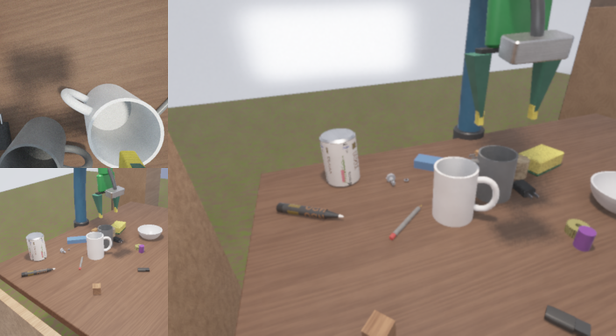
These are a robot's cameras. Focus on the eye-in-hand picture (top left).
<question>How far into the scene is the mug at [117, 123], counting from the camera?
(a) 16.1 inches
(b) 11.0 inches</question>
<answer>(b) 11.0 inches</answer>
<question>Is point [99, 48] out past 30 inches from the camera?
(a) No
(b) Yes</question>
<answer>(a) No</answer>
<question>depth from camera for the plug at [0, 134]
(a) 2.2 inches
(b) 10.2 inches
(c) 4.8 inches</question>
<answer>(b) 10.2 inches</answer>
